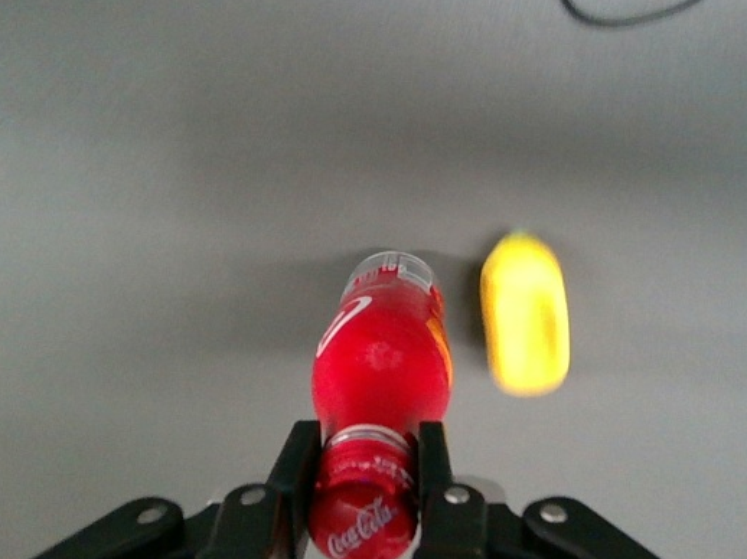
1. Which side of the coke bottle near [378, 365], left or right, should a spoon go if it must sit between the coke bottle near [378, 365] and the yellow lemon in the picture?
right
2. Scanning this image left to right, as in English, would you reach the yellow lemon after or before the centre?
after
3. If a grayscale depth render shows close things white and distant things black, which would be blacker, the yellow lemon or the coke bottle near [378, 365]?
the yellow lemon
